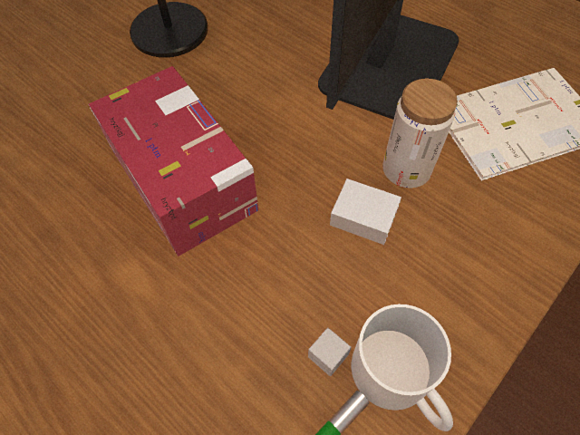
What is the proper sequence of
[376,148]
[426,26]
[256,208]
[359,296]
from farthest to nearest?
[426,26]
[376,148]
[256,208]
[359,296]

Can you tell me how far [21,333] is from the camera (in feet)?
1.87

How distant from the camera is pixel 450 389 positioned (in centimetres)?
53.0

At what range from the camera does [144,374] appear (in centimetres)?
54.3

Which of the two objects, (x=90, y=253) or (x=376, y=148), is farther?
(x=376, y=148)

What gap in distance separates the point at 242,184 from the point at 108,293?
0.21 meters

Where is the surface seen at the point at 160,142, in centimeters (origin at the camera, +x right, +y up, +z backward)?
(-15.4, 8.9, -58.5)

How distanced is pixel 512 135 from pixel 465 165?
85 millimetres

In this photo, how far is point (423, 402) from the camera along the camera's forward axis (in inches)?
19.72

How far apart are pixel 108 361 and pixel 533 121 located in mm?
651

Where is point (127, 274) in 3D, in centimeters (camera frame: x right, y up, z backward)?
(-20.1, -7.0, -60.5)

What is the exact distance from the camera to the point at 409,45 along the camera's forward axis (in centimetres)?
79.1

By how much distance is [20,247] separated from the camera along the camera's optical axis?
626 mm

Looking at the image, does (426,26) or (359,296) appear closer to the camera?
(359,296)

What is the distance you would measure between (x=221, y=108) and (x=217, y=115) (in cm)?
1.6

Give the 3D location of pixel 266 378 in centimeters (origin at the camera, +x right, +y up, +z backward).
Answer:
(-2.5, -17.7, -53.9)

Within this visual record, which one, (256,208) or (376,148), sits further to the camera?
(376,148)

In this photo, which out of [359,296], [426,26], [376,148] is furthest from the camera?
[426,26]

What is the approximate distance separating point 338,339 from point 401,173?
236 mm

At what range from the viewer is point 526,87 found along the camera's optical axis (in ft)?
2.43

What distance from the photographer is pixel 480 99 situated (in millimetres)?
730

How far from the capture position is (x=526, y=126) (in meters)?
0.70

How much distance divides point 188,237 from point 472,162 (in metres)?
0.40
